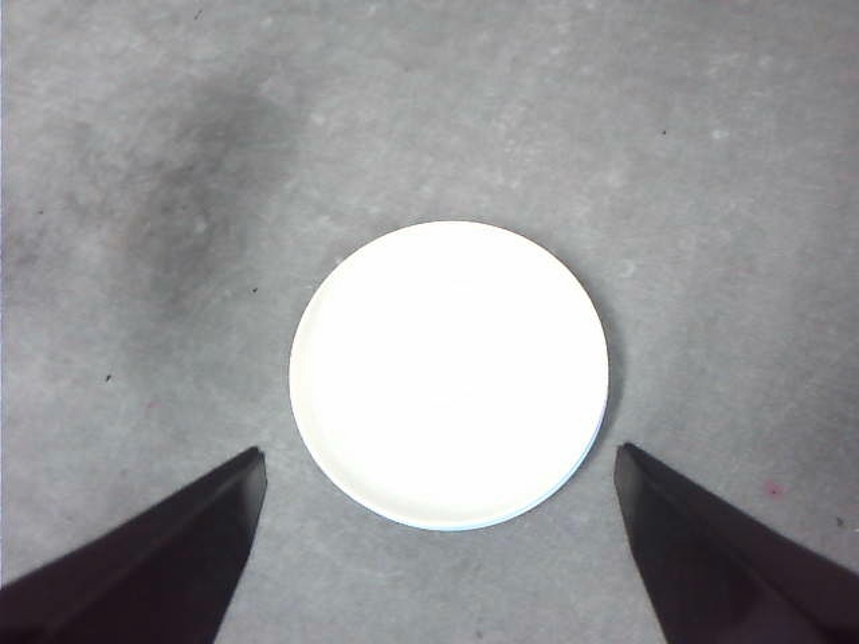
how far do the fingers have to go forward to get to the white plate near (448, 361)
271 mm.
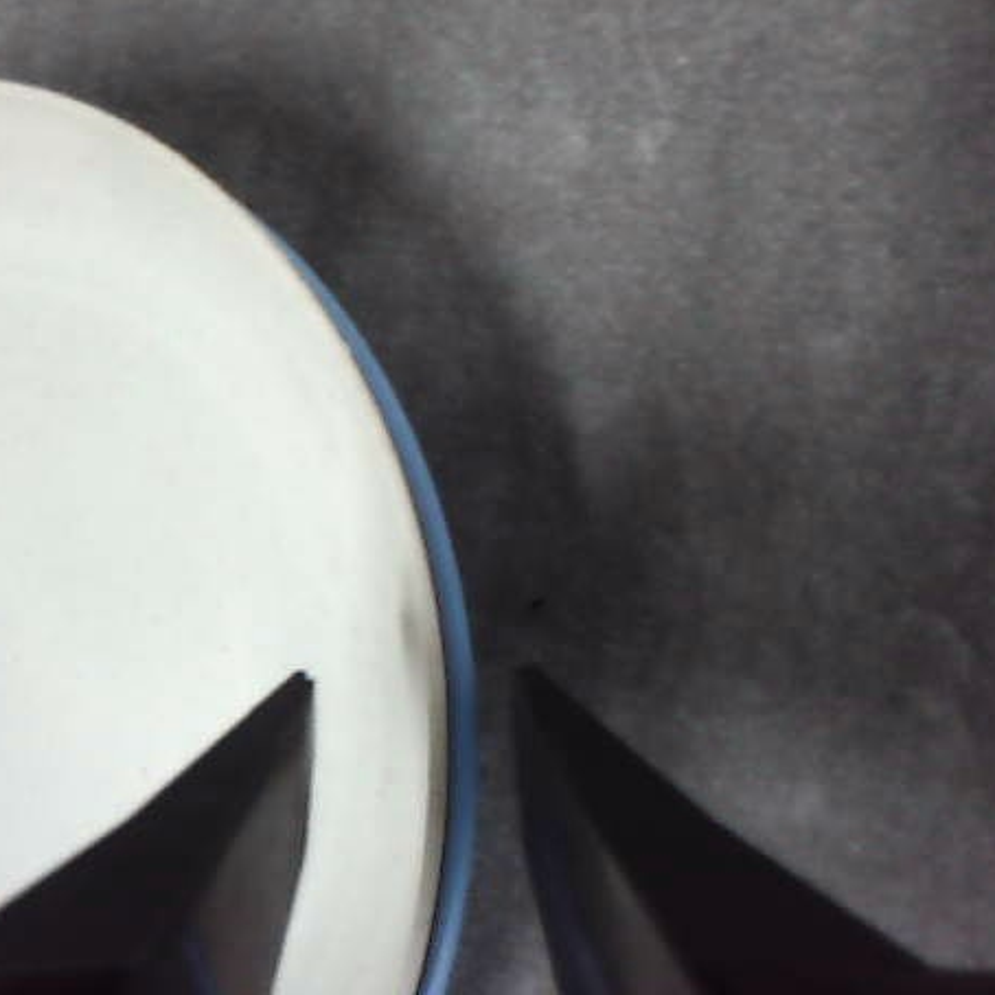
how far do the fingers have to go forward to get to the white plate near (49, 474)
55 mm.
